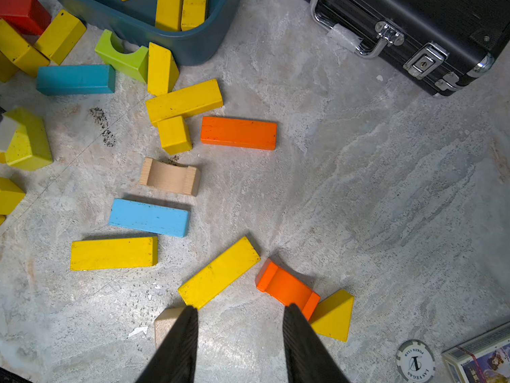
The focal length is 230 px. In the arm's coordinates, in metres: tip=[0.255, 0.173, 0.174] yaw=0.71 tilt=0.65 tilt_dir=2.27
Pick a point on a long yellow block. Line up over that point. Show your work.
Long yellow block: pixel (220, 272)
Going straight down, the gripper lands at: (232, 265)
Error right in the image ≈ -0.014 m
Error up in the image ≈ -0.008 m
Image right, in the arm's axes = (cos(yaw), sin(yaw)) = (cos(0.71), sin(0.71)) = (0.758, 0.652)
Image up, in the arm's axes = (-sin(yaw), cos(yaw)) = (-0.652, 0.758)
Move = error right · image right + error up · image up = -0.014 · (0.758, 0.652) + (-0.008) · (-0.652, 0.758) = (-0.005, -0.015) m
New position = tip + move = (0.255, 0.173) + (-0.005, -0.015) = (0.250, 0.158) m
Distance to move = √((-0.005)² + (-0.015)²) = 0.016 m
Already lined up (within 0.02 m)? 0.016 < 0.02, so yes
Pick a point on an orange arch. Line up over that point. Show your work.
Orange arch: pixel (287, 289)
Going straight down, the gripper lands at: (232, 265)
Error right in the image ≈ 0.059 m
Error up in the image ≈ -0.023 m
Image right, in the arm's axes = (cos(yaw), sin(yaw)) = (cos(0.71), sin(0.71)) = (0.758, 0.652)
Image up, in the arm's axes = (-sin(yaw), cos(yaw)) = (-0.652, 0.758)
Move = error right · image right + error up · image up = 0.059 · (0.758, 0.652) + (-0.023) · (-0.652, 0.758) = (0.060, 0.021) m
New position = tip + move = (0.255, 0.173) + (0.060, 0.021) = (0.315, 0.194) m
Distance to move = √(0.060² + 0.021²) = 0.064 m
Already lined up (within 0.02 m)? 0.064 ≥ 0.02, so no
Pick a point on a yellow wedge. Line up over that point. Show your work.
Yellow wedge: pixel (333, 315)
Going straight down, the gripper lands at: (232, 265)
Error right in the image ≈ 0.102 m
Error up in the image ≈ -0.043 m
Image right, in the arm's axes = (cos(yaw), sin(yaw)) = (cos(0.71), sin(0.71)) = (0.758, 0.652)
Image up, in the arm's axes = (-sin(yaw), cos(yaw)) = (-0.652, 0.758)
Move = error right · image right + error up · image up = 0.102 · (0.758, 0.652) + (-0.043) · (-0.652, 0.758) = (0.105, 0.034) m
New position = tip + move = (0.255, 0.173) + (0.105, 0.034) = (0.360, 0.207) m
Distance to move = √(0.105² + 0.034²) = 0.110 m
Already lined up (within 0.02 m)? 0.110 ≥ 0.02, so no
